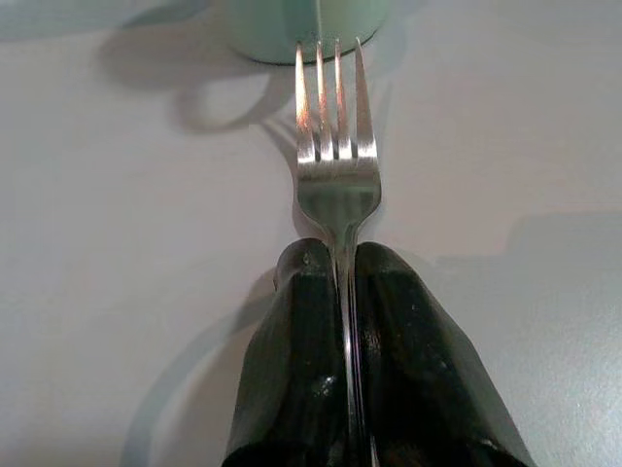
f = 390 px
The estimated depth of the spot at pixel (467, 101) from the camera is 0.145 metres.
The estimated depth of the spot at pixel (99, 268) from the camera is 0.119 metres.
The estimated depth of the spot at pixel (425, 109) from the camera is 0.143 metres.
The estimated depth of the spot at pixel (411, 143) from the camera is 0.133 metres.
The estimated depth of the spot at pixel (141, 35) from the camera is 0.200 metres.
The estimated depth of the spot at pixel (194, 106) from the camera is 0.160 metres.
